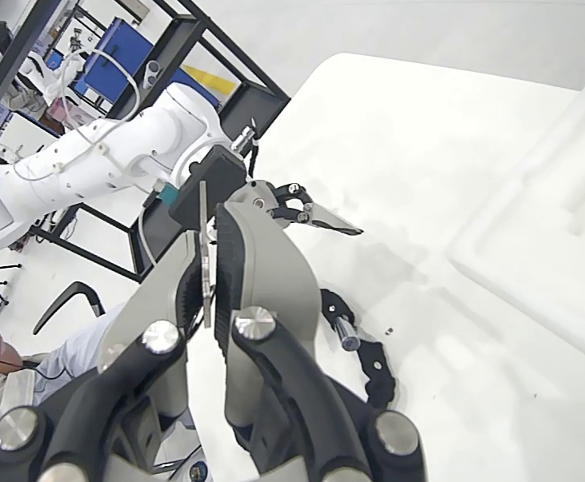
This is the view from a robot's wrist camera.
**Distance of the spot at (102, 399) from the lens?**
approximately 6.6 centimeters

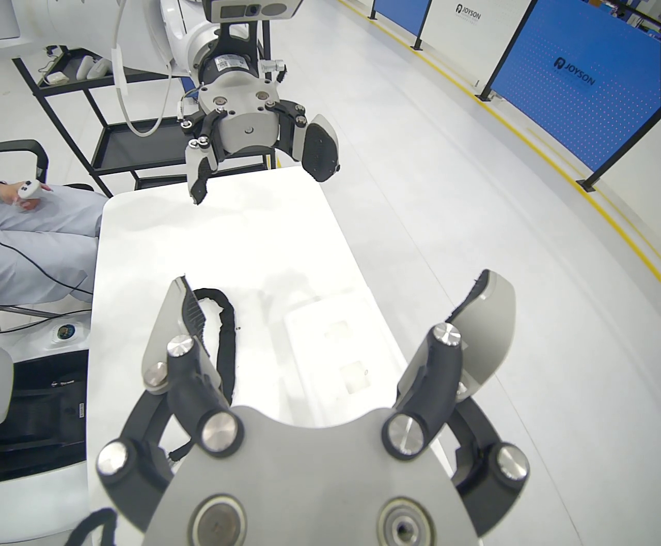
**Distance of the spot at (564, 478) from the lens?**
approximately 86.9 centimeters

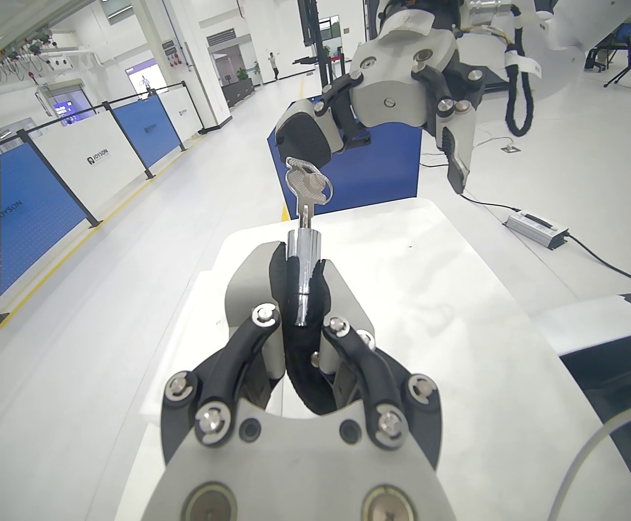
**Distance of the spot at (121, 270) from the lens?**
approximately 189.1 centimeters

